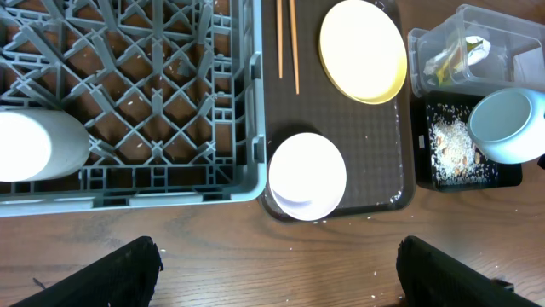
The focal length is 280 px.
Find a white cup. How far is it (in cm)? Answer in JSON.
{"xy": [506, 127], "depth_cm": 39.1}
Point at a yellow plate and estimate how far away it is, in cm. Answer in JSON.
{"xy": [362, 45], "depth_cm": 49.0}
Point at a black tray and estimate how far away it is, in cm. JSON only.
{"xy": [368, 129], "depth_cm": 48.3}
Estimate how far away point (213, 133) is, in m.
0.370
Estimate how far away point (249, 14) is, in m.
0.328
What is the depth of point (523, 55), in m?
0.642
